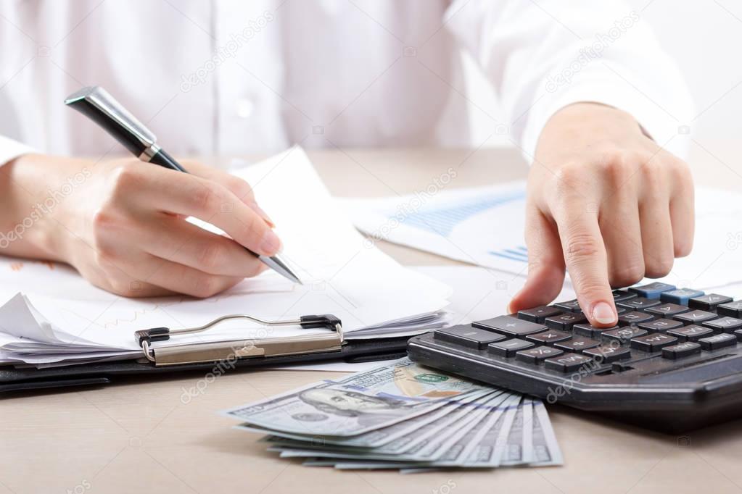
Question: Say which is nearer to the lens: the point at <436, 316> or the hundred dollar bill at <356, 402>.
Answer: hundred dollar bill at <356, 402>

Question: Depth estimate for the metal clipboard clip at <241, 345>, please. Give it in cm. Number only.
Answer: 68

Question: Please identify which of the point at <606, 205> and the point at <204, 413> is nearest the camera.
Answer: point at <204, 413>

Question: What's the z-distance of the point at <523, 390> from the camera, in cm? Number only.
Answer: 61

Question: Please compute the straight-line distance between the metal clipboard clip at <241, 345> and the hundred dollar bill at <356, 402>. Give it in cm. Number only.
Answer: 10

